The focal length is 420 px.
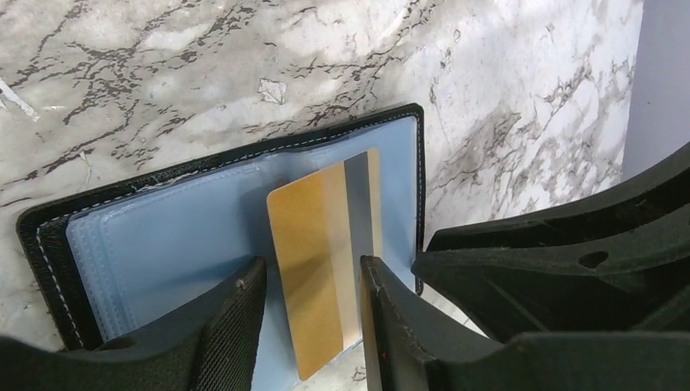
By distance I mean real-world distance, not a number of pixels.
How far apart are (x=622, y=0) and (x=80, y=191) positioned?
0.479 meters

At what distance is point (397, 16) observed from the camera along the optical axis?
0.186 metres

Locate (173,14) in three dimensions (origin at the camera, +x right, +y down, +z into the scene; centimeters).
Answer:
(-4.9, -5.1, 11.9)

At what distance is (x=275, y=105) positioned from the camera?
0.149m

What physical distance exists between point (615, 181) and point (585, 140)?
0.156 meters

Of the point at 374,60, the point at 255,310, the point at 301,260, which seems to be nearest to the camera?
the point at 255,310

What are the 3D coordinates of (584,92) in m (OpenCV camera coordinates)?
(0.213, -0.092, 0.380)

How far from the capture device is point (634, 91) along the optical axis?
0.529 m

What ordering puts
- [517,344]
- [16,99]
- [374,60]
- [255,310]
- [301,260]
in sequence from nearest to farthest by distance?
[517,344], [16,99], [255,310], [301,260], [374,60]

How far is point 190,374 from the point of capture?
6.5cm

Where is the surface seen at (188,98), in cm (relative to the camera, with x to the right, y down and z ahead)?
(-4.8, -2.9, 12.6)

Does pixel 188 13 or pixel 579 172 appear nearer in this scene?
pixel 188 13

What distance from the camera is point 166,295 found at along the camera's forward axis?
127mm

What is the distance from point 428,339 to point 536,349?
4.4 cm

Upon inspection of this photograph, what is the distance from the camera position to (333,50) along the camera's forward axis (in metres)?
0.164

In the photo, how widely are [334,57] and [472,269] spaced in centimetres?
10.5

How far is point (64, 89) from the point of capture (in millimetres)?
103

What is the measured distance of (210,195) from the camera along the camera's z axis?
132mm

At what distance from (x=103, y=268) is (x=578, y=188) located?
43.5 centimetres

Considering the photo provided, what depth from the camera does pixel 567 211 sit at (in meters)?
0.182

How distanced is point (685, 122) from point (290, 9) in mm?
560

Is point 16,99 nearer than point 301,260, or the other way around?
point 16,99

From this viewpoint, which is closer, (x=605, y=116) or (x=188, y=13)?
(x=188, y=13)
